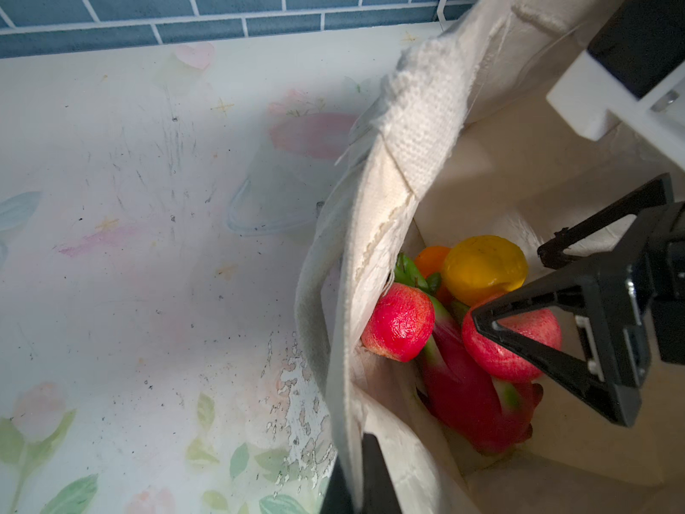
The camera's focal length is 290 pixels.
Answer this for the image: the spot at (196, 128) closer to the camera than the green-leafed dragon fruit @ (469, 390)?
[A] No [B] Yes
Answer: A
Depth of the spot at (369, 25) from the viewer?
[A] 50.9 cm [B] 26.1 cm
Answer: A
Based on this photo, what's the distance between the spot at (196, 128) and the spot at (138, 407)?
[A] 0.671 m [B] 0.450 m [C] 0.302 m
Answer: C
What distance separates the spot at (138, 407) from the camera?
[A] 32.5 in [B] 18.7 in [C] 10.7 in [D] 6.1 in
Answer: C
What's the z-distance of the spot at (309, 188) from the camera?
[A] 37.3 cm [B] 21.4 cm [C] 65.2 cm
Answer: A
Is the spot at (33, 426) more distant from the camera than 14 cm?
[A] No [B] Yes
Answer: B
